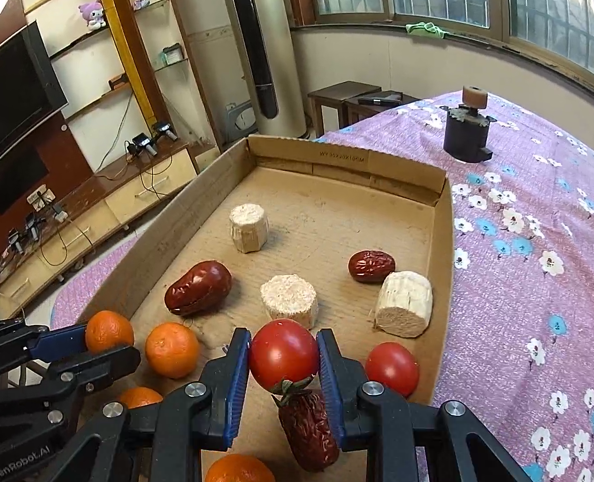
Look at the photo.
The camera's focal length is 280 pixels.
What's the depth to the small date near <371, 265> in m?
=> 0.18 m
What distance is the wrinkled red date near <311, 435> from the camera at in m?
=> 0.10 m
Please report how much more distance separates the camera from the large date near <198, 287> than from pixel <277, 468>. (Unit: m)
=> 0.05 m
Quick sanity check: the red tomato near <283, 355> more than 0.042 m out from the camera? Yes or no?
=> yes
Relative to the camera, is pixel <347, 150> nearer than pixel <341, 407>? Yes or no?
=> no
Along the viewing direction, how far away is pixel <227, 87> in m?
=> 1.84 m
